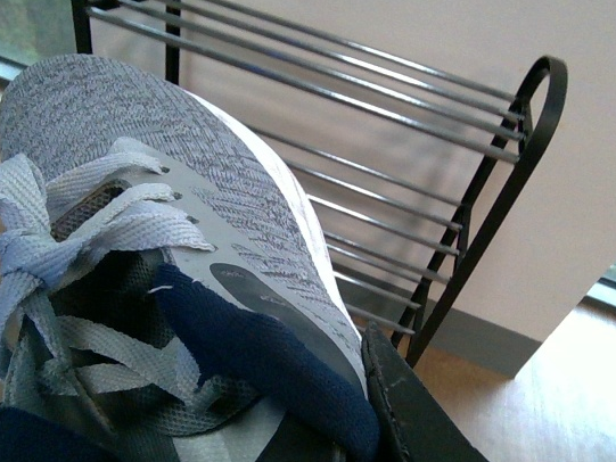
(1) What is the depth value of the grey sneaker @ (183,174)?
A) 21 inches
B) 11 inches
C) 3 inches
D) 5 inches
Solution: D)
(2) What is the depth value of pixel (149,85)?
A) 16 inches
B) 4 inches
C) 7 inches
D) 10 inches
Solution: C)
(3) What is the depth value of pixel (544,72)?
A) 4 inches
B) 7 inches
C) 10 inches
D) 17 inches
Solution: D)
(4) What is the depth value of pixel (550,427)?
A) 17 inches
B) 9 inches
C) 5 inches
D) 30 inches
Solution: D)
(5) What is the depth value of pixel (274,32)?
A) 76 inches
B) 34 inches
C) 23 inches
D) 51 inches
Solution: C)
